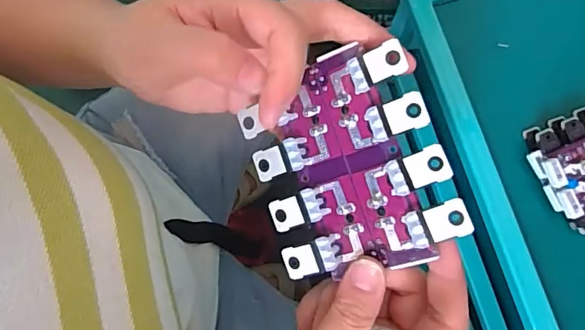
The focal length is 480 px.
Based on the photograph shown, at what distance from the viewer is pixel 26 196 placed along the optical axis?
21.7 cm

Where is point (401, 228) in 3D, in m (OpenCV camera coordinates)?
(0.050, 0.029, 0.223)

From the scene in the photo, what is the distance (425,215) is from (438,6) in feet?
0.960

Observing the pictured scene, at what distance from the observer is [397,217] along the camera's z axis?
223 mm

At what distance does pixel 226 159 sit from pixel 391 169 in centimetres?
38.7

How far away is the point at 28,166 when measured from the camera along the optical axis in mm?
224

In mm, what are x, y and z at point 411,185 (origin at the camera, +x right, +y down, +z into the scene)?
(53, 9, 212)

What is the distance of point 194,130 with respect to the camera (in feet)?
1.886

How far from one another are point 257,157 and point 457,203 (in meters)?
0.098

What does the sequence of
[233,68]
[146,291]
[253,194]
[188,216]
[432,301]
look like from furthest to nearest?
1. [253,194]
2. [188,216]
3. [146,291]
4. [432,301]
5. [233,68]

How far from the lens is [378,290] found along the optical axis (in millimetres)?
225

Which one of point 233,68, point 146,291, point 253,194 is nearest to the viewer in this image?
point 233,68

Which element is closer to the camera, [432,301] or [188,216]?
[432,301]

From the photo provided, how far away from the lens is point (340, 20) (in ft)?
0.753

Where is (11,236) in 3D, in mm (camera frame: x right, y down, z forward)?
(-120, 30, 206)

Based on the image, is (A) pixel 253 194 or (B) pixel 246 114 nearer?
(B) pixel 246 114

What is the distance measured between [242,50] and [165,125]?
0.388 metres

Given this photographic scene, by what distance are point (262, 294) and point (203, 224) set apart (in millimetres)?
166

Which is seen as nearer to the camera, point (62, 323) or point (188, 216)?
point (62, 323)

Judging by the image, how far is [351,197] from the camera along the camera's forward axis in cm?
23.2

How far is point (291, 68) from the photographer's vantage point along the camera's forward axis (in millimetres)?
202

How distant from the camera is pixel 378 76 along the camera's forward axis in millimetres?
211

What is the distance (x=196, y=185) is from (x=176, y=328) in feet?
1.042
